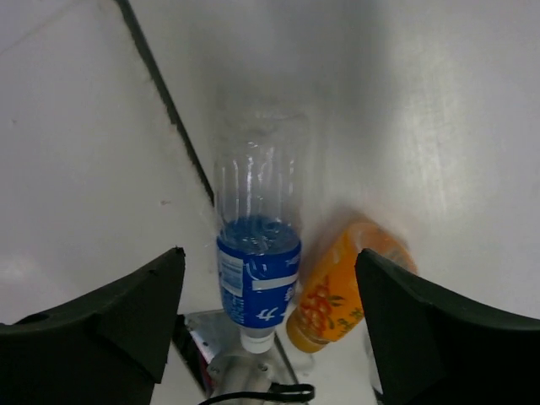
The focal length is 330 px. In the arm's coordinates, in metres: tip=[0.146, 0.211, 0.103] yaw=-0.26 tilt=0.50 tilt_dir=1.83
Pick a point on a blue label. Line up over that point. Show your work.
Blue label: pixel (257, 283)
Spot straight below the gripper: (312, 171)
Error right in the image: about -0.028 m
Error up in the image: about -0.067 m
Image right, in the arm's axes = (cos(yaw), sin(yaw)) = (cos(-0.26), sin(-0.26)) = (0.966, -0.257)
Image up, in the arm's axes = (-sin(yaw), cos(yaw)) = (0.257, 0.966)
Move = error right * image right + error up * image up = -0.028 * (0.966, -0.257) + (-0.067) * (0.257, 0.966) = (-0.044, -0.058) m
Goal = tip + move = (0.146, 0.211) + (-0.044, -0.058) = (0.102, 0.153) m
Length of the move = sqrt((-0.044)^2 + (-0.058)^2) = 0.073 m
Already lined up (within 0.02 m)? 0.073 >= 0.02, so no
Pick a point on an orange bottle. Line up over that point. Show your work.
Orange bottle: pixel (329, 311)
Spot straight below the gripper: (312, 171)
Error right in the image: about 0.024 m
Error up in the image: about -0.084 m
Image right, in the arm's axes = (cos(yaw), sin(yaw)) = (cos(-0.26), sin(-0.26)) = (0.966, -0.257)
Image up, in the arm's axes = (-sin(yaw), cos(yaw)) = (0.257, 0.966)
Move = error right * image right + error up * image up = 0.024 * (0.966, -0.257) + (-0.084) * (0.257, 0.966) = (0.002, -0.087) m
Goal = tip + move = (0.146, 0.211) + (0.002, -0.087) = (0.148, 0.124) m
Length of the move = sqrt(0.002^2 + (-0.087)^2) = 0.087 m
Already lined up (within 0.02 m)? 0.087 >= 0.02, so no
